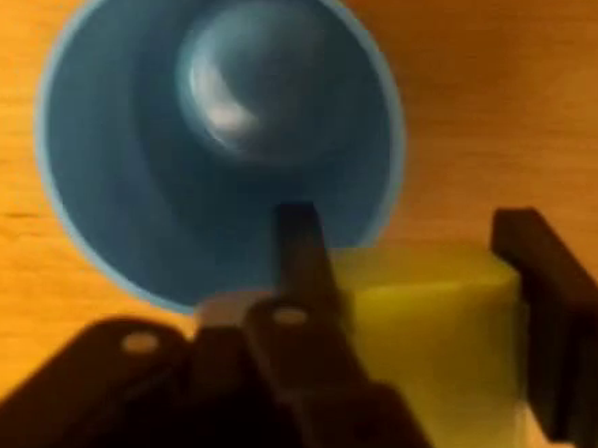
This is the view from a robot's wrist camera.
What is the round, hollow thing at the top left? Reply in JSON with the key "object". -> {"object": "blue bowl or cup"}
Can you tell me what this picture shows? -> A dark gripper is holding a yellow block beside a round blue container on a wooden surface.
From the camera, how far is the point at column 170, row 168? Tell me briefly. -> Close to 10.8 inches.
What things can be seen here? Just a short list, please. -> Gripper, block, round container, wooden surface
